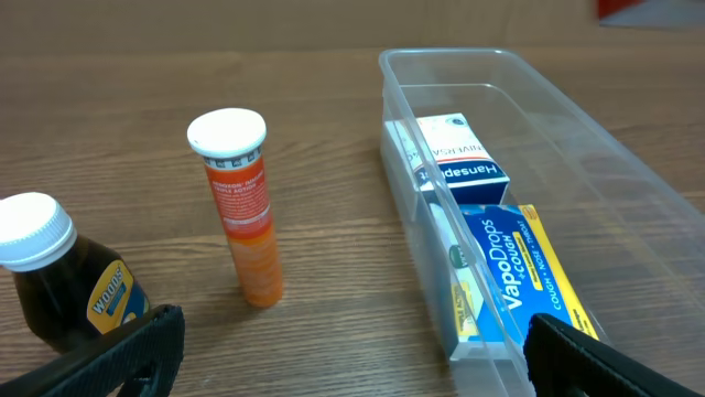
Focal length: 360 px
Q1. Let me check the distance from the spot at pixel 534,287 to the spot at pixel 491,38. [centimetres]
A1. Around 51.4 centimetres, point to point.

Q2. What's the camera's distance to the spot at pixel 492,92, in centimetres?
A2. I'd say 34.8 centimetres.

Q3. Give an estimate of the distance between the spot at pixel 671,67 and the spot at pixel 492,92. [centimetres]
A3. Around 45.1 centimetres, point to point.

Q4. farther from camera: the spot at pixel 106,314 or the spot at pixel 534,287?
A4. That's the spot at pixel 534,287.

Q5. Using depth, how far is the spot at pixel 231,341 from the spot at pixel 358,131, in centimetres?
A5. Estimated: 25.6 centimetres.

Q6. Which of these is closer to the viewer: the spot at pixel 671,67 or the spot at pixel 231,341?
A6. The spot at pixel 231,341 is closest.

Q7. The spot at pixel 358,131 is how far from the camera, in centimetres?
A7. 40.2 centimetres or so.

Q8. Report the depth value at the spot at pixel 491,38. [centimetres]
A8. 60.1 centimetres or so.

